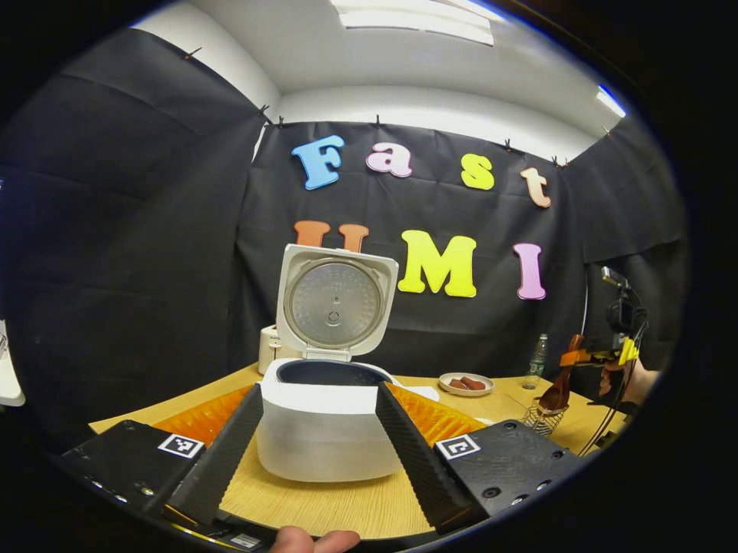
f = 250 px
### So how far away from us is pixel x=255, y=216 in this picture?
about 949mm

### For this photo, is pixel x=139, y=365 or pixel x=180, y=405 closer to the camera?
pixel x=180, y=405

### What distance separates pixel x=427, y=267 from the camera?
about 976mm

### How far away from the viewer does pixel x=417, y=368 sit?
about 906mm

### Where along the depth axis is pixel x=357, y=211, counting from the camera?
about 1013mm

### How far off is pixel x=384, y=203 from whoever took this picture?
about 1016mm

